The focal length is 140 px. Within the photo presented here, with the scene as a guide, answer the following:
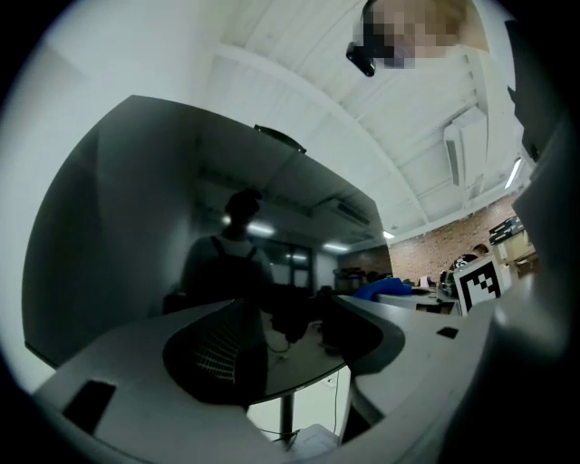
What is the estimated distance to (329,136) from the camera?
146.8cm

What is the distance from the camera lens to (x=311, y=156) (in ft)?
5.84

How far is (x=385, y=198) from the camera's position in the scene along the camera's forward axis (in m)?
2.61

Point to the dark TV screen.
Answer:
(182,208)

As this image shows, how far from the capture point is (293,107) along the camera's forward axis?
116.2 centimetres

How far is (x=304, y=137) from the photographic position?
1504 mm

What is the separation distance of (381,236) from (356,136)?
1492 mm

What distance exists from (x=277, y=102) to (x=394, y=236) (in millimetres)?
5013

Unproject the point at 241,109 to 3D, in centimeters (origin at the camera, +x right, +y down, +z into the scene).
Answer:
(-49.9, -129.9, 114.5)

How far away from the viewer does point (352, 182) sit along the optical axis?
2.24m

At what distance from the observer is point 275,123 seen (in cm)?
134.2

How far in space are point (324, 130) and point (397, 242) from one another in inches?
177.14

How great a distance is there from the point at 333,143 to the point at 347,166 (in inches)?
19.36

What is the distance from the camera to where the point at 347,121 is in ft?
3.82

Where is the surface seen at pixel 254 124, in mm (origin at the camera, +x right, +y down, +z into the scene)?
(-394, -1227, 1338)
